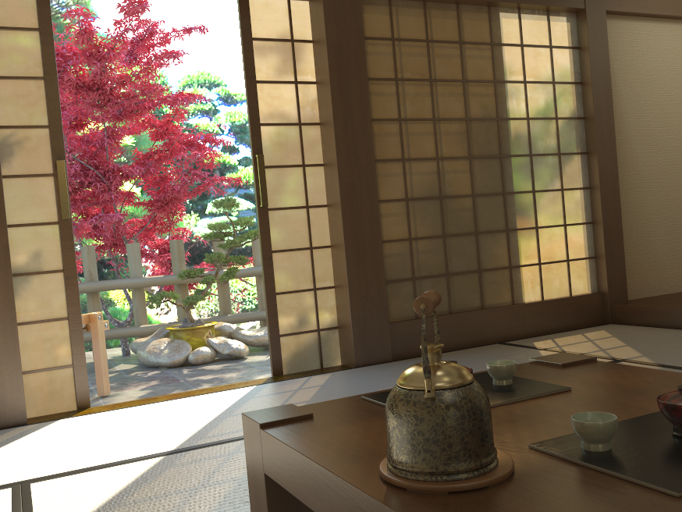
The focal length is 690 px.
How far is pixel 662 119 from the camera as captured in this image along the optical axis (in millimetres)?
5351

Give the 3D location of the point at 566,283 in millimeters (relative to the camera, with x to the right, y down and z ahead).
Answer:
(1583, 196, 4920)

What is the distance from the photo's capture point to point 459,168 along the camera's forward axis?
4545mm

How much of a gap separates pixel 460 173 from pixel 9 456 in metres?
3.09

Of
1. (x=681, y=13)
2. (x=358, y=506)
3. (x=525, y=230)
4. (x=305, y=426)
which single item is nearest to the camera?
(x=358, y=506)

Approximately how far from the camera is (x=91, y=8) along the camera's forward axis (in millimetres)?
9595

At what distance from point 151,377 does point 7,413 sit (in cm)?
174

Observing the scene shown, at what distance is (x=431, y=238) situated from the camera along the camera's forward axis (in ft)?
14.5

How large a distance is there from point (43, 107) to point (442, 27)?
2499 mm

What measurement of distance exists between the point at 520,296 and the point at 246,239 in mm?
2353

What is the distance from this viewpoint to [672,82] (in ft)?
17.7

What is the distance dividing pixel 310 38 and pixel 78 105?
2884 mm

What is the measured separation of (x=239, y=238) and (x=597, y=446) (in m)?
4.85

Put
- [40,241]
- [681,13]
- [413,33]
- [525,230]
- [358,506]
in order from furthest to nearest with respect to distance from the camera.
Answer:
[681,13] > [525,230] > [413,33] > [40,241] > [358,506]

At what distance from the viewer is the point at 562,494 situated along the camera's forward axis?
1.00 metres

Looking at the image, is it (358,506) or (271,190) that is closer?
(358,506)

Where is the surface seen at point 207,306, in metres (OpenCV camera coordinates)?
(-1.98, 0.74, 10.17)

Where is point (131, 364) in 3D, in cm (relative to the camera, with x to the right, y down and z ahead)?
(-175, 90, 571)

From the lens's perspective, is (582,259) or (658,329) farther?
(582,259)

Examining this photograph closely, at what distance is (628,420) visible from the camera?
4.33ft

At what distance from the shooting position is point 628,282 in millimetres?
5154

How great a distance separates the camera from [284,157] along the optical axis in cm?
412
